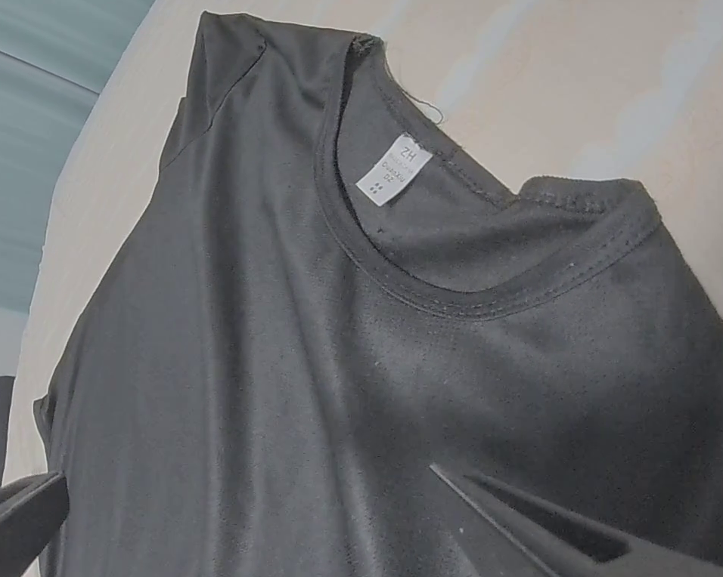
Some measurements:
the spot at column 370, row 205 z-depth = 7.0in
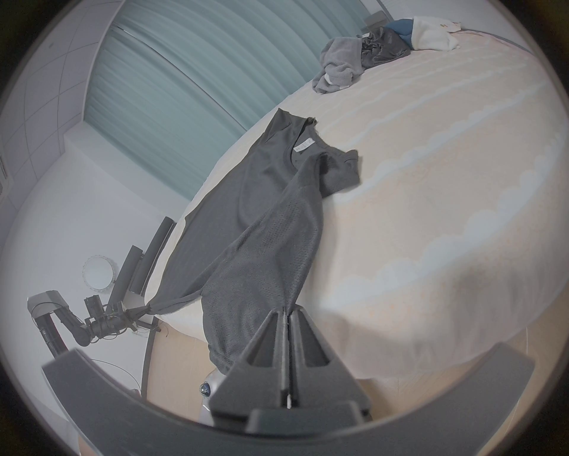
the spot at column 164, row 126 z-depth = 53.5in
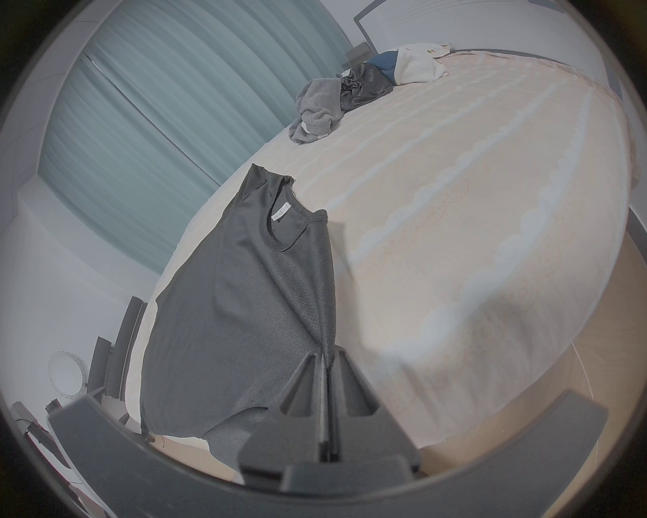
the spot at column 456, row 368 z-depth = 2.5in
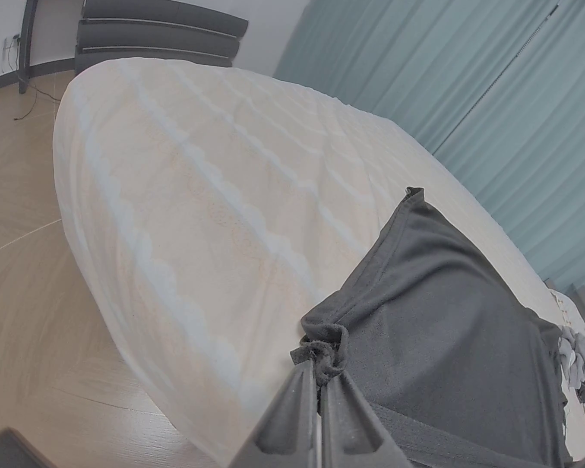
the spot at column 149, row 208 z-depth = 5.7in
